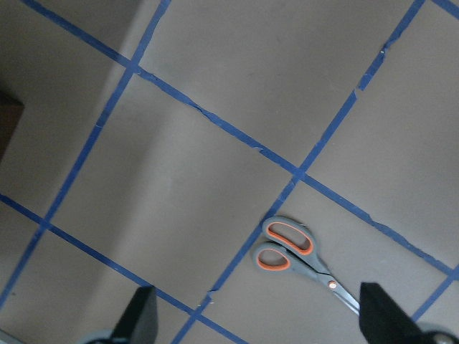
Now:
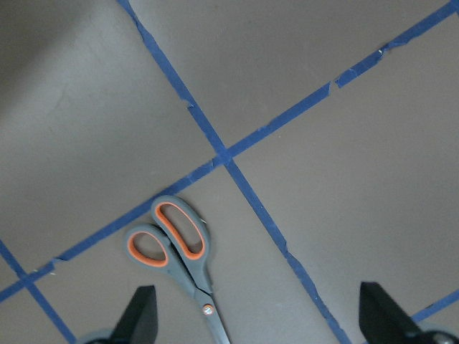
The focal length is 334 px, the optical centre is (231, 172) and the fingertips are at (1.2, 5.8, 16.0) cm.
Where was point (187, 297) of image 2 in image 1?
[313, 282]
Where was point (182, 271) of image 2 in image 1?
[303, 266]
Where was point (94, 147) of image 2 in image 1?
[206, 205]
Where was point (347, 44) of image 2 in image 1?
[355, 57]
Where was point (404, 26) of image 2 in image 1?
[392, 26]
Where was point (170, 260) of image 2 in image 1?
[291, 261]
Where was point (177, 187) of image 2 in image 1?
[274, 209]
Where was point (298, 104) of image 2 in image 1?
[337, 115]
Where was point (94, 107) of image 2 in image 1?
[195, 178]
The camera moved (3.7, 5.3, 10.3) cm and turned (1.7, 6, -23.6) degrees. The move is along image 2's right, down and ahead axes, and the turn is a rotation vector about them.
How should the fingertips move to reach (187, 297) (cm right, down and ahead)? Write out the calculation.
Same point in image 1: (313, 282)
Lens distortion: small
With the camera's turn undone = (313, 282) rotated by (-1.7, -6, 23.6) degrees = (226, 308)
Parallax in x = 226 - 187 = 39 px
Pixels from centre = 226 - 231 = -5 px
Depth = (focal length * move right - pixels from centre * move ahead) / parallax = (334 * 3.7 - (-5) * 10.3) / 39 = (1235.8 - (-51.5)) / 39 = 1287.3 / 39 = 33.0 cm
Right of the camera = (x - centre x) * depth / focal length = (187 - 231) * 33.0 / 334 = -4.3 cm
Down from the camera = (y - centre y) * depth / focal length = (297 - 172) * 33.0 / 334 = 12.4 cm
From the fingertips = (right, down, depth) - fingertips = (-4.3, 12.4, 33.0) - (1.2, 5.8, 16.0) = (-5.5, 6.6, 17.0) cm
Would the fingertips close on that exact spot? no
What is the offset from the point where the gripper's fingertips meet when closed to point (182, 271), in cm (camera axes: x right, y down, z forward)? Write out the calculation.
Same point in image 1: (303, 266)
Lens distortion: small
With the camera's turn undone = (303, 266) rotated by (-1.7, -6, 23.6) degrees = (223, 289)
Parallax in x = 223 - 182 = 41 px
Pixels from centre = 223 - 231 = -8 px
Depth = (focal length * move right - pixels from centre * move ahead) / parallax = (334 * 3.7 - (-8) * 10.3) / 41 = (1235.8 - (-82.4)) / 41 = 1318.2 / 41 = 32.2 cm
Right of the camera ≈ -4.7 cm
Down from the camera ≈ 9.7 cm
From the fingertips = (right, down, depth) - fingertips = (-4.7, 9.7, 32.2) - (1.2, 5.8, 16.0) = (-5.9, 3.9, 16.2) cm
Would the fingertips close on that exact spot? no
